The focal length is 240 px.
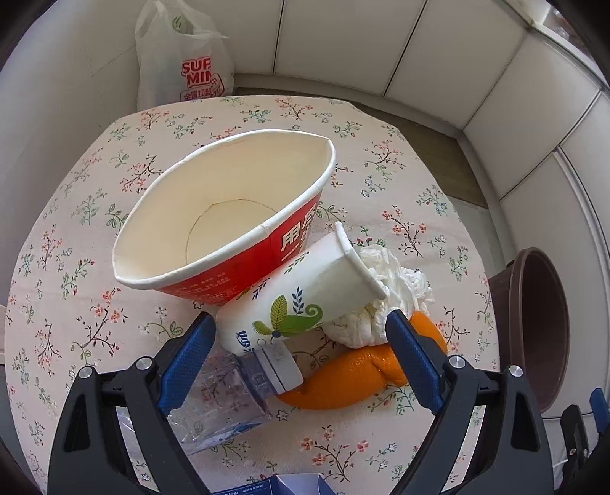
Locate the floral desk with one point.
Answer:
(76, 213)

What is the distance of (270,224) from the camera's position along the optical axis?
0.10 m

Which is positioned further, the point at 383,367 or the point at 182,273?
the point at 383,367

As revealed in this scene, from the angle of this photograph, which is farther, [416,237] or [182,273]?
[416,237]

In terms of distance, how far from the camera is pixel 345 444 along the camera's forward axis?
136mm

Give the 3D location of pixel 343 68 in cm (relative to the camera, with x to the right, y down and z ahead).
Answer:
(14.7, -62.9, 61.4)

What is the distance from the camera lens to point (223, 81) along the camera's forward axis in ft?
1.81

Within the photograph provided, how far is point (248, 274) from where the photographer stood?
0.12 m

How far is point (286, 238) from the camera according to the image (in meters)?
0.12

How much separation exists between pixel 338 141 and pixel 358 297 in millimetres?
235

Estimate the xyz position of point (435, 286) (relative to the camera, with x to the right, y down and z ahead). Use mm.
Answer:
(136, 34, 207)

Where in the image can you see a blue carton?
(294, 486)

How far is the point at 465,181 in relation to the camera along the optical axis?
718 millimetres

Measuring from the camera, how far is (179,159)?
21.9 centimetres

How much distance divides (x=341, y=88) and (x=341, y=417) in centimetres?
92.6

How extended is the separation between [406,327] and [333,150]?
0.11m

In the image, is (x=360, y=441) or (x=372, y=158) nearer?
(x=360, y=441)

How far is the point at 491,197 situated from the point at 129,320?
1042 millimetres

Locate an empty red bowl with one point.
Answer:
(229,229)

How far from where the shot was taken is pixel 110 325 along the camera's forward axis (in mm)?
142

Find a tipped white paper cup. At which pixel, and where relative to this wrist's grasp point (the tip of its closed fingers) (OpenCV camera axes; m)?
[301, 293], offset (0.001, -0.018, -0.036)
